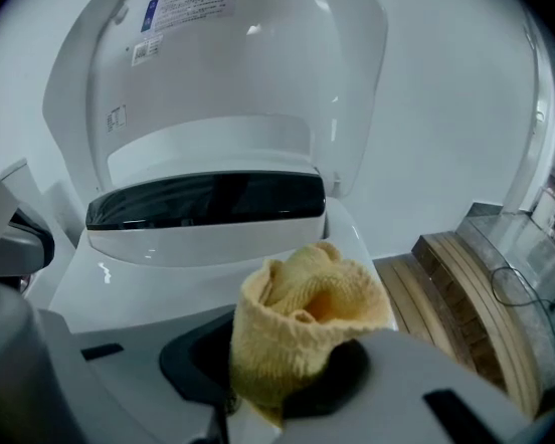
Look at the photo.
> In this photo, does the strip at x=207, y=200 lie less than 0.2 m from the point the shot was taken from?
Yep
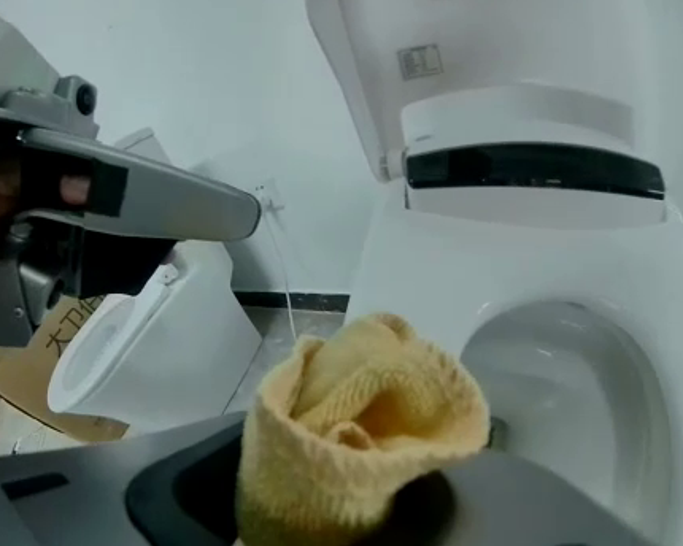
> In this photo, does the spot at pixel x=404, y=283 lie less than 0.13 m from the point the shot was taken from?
Nope
